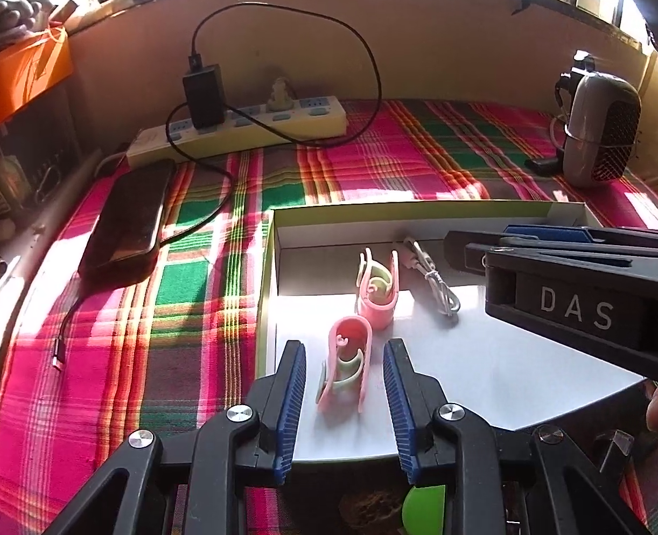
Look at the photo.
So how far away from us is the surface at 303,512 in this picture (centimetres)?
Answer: Around 12.0 centimetres.
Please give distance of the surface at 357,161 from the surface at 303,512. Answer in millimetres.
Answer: That's roughly 282 millimetres.
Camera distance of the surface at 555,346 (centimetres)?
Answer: Around 16.6 centimetres.
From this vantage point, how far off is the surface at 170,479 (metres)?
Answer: That's 0.063 metres.
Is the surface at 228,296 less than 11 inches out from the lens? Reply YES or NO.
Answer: YES
